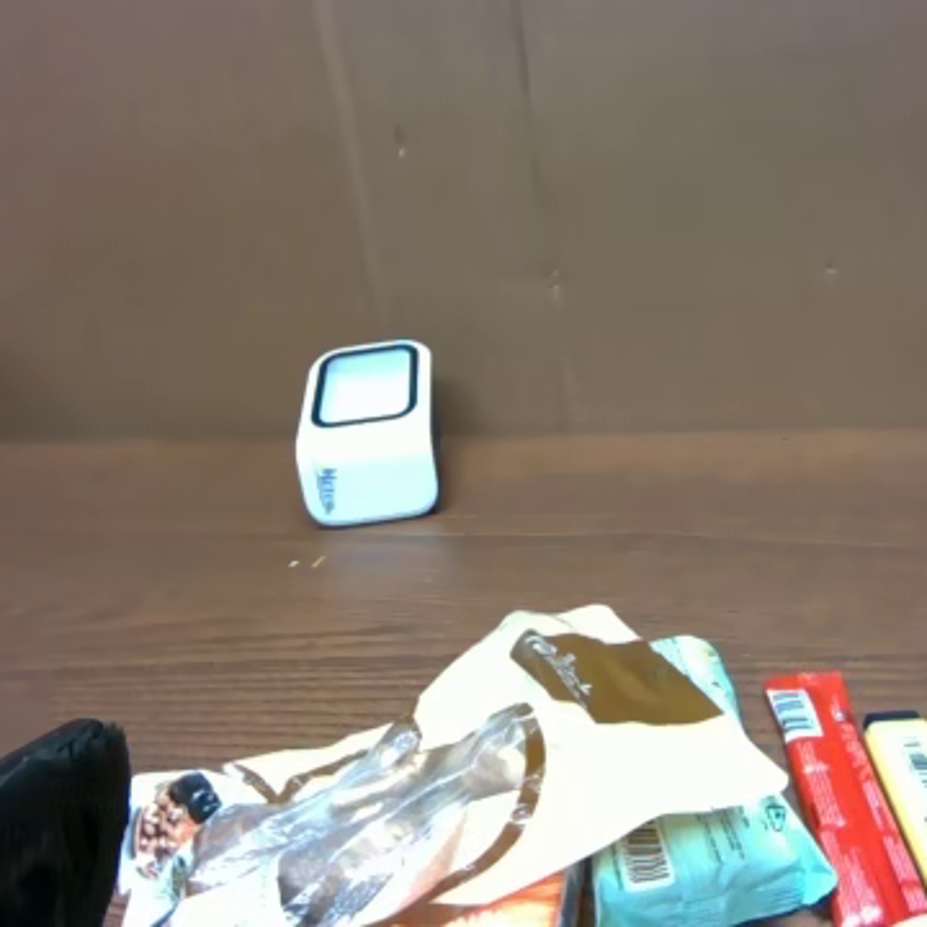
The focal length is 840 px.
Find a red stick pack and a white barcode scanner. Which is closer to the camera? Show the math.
Red stick pack: at (848, 820), depth ≈ 29.0 cm
White barcode scanner: at (369, 475), depth ≈ 54.6 cm
Compare the depths: 29.0 < 54.6
Closer to the camera: red stick pack
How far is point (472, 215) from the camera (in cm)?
61.2
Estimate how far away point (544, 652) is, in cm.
31.9
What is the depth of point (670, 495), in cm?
54.8
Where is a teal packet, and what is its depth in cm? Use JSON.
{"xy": [724, 866], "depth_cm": 26.6}
